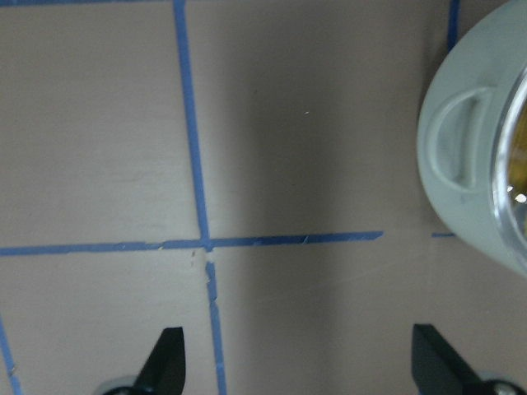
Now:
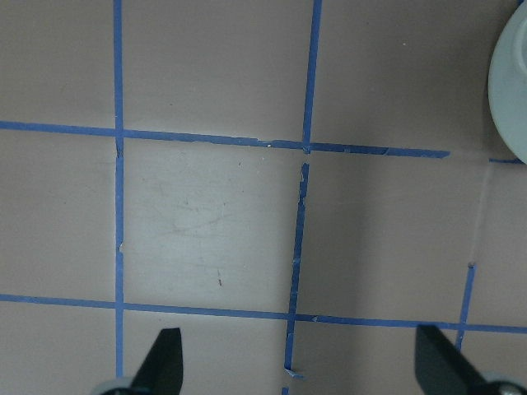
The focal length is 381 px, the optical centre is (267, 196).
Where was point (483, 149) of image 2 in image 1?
[423, 224]
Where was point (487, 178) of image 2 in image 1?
[432, 256]
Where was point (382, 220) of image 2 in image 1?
[311, 314]
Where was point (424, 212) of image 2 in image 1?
[360, 301]
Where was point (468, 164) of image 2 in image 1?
[406, 243]
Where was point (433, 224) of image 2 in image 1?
[372, 312]
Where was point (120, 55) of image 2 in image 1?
out of view
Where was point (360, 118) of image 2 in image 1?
[268, 205]
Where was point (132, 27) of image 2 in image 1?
out of view
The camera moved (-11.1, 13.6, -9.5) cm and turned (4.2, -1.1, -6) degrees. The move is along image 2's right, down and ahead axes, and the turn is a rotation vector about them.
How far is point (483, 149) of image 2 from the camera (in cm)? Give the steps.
Match in image 1: (423, 224)
Lens distortion: small
Corrected for the turn = (423, 224) rotated by (-4.2, 1.1, 6) degrees = (428, 269)
Disparity in y = 269 - 149 = 120 px
Pixels from centre = 269 - 196 = 73 px
Depth = (focal length * move down - pixels from centre * move ahead) / disparity = (381 * 13.6 - 73 * (-9.5)) / 120 = (5181.6 - (-693.5)) / 120 = 5875.1 / 120 = 49.0 cm
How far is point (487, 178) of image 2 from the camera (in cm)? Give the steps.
Match in image 1: (432, 256)
Lens distortion: small
Corrected for the turn = (432, 256) rotated by (-4.2, 1.1, 6) degrees = (435, 303)
Disparity in y = 303 - 178 = 125 px
Pixels from centre = 303 - 196 = 107 px
Depth = (focal length * move down - pixels from centre * move ahead) / disparity = (381 * 13.6 - 107 * (-9.5)) / 125 = (5181.6 - (-1016.5)) / 125 = 6198.1 / 125 = 49.6 cm
